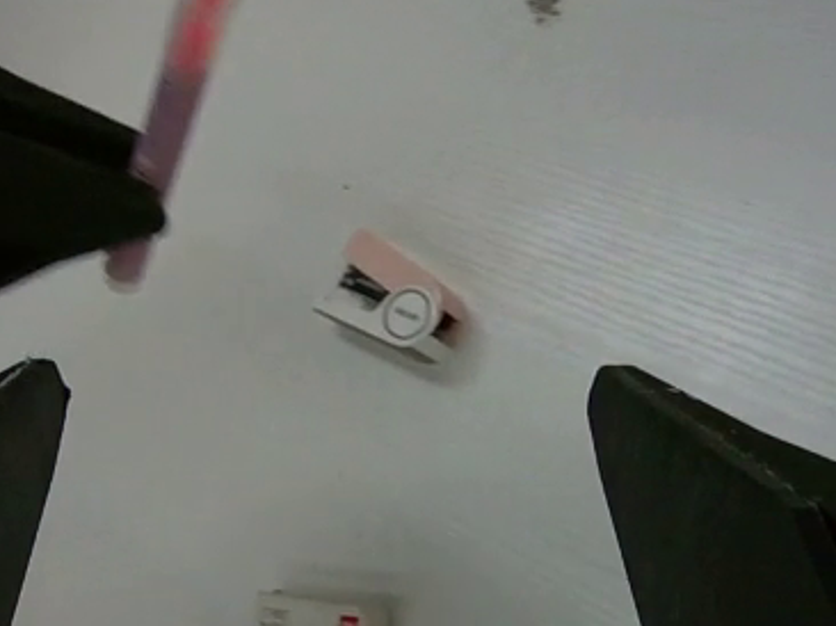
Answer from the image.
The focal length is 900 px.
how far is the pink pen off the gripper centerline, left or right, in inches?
Best guess: 1.2 inches left.
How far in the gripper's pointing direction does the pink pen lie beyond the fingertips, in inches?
The pink pen: 3.1 inches.
